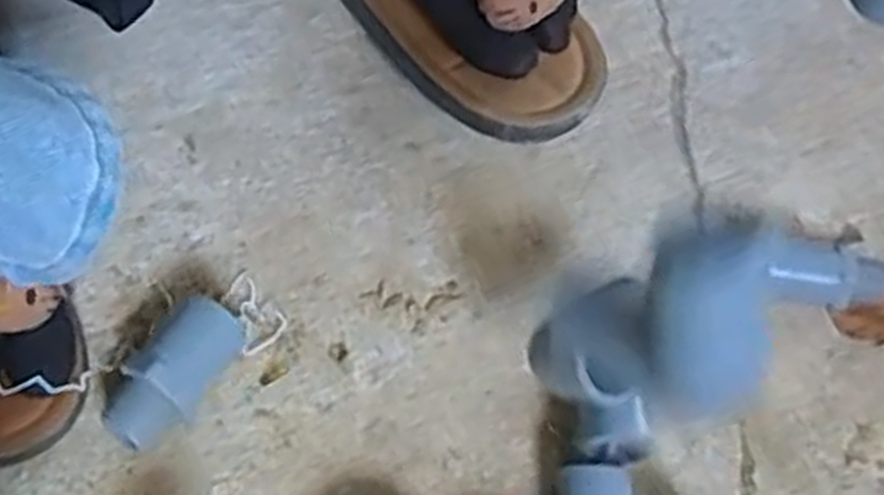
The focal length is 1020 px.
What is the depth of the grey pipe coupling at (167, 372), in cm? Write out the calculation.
Edge pixels: (227, 306), (117, 439)
Physical span ≈ 7.2 cm
Span in pixels = √((227 − 117)² + (439 − 306)²) = 173 px
Distance = focal length × physical span ÷ span in pixels = 1020 × 7.2 ÷ 173 = 42.5 cm
